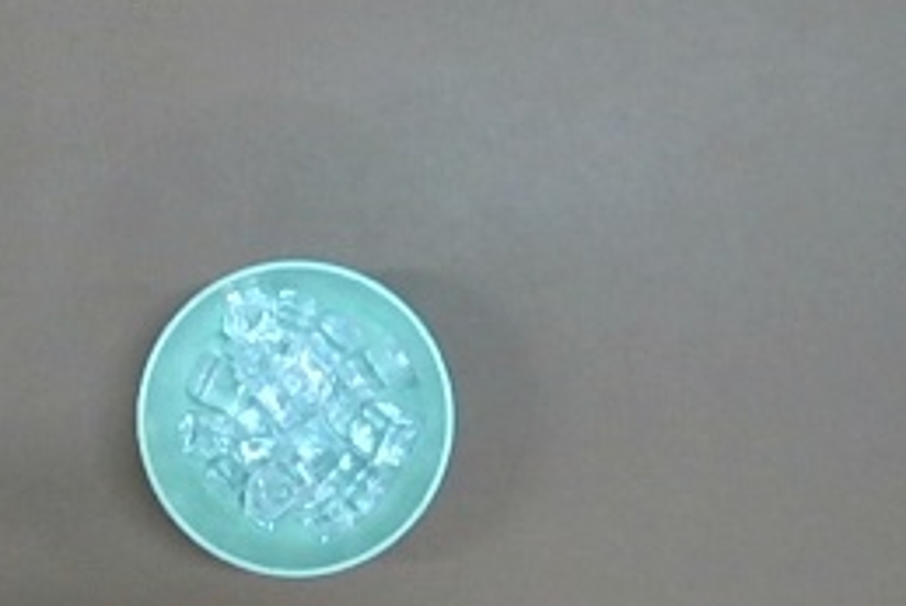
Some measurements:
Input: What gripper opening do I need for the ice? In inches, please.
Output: 4.0
